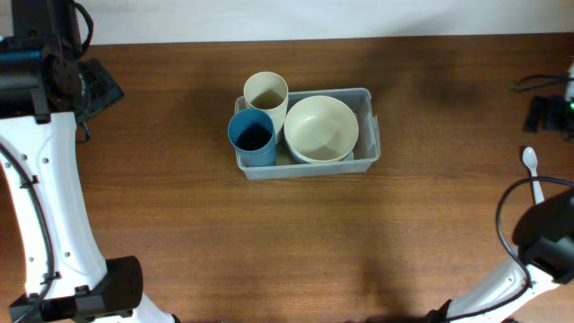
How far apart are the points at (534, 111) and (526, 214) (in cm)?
26.1
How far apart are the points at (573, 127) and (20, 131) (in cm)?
80.1
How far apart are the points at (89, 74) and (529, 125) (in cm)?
73.5
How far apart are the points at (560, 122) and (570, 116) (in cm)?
2.7
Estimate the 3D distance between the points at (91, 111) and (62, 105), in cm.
16.4
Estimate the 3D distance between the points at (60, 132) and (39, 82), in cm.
4.8
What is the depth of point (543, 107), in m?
0.74
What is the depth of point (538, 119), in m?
0.74
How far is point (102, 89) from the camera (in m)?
0.56
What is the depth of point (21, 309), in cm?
39.7
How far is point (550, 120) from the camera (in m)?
0.71
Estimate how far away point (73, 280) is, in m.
0.40
